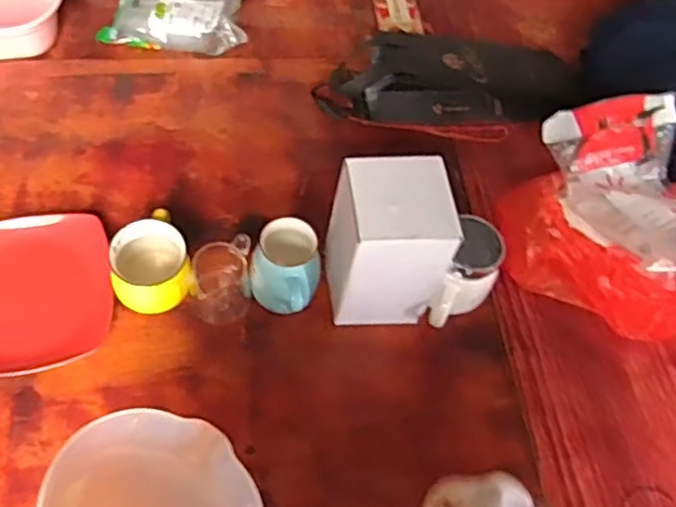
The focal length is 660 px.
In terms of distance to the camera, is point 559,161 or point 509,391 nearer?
point 509,391

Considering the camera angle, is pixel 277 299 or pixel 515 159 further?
pixel 515 159

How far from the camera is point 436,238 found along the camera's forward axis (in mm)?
682

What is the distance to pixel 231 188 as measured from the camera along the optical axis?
905 mm

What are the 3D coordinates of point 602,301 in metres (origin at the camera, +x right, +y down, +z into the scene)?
(0.317, 0.055, 0.863)

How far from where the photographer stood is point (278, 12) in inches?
44.08

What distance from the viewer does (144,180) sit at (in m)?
0.896

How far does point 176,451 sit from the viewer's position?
442 mm

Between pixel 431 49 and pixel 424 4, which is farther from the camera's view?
pixel 424 4

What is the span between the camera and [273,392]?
77.4cm

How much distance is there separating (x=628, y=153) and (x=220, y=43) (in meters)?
0.605

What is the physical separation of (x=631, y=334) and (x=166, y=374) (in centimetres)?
54.3

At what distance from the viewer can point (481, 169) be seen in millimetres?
962

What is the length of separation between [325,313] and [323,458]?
6.88 inches

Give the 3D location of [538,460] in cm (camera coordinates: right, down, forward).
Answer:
(21.6, 22.5, 78.5)

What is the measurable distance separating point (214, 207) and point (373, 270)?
0.285m

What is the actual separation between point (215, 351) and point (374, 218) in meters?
0.263

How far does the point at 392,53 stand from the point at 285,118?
0.185 meters

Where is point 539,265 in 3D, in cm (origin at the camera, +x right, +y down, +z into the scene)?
(25.0, 1.3, 88.1)

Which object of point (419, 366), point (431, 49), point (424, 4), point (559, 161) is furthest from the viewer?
point (424, 4)

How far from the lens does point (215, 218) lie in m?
0.874

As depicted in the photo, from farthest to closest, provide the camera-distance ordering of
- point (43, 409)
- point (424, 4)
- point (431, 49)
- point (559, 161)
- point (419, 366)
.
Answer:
point (424, 4), point (431, 49), point (559, 161), point (419, 366), point (43, 409)

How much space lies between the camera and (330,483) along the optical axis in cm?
74.5
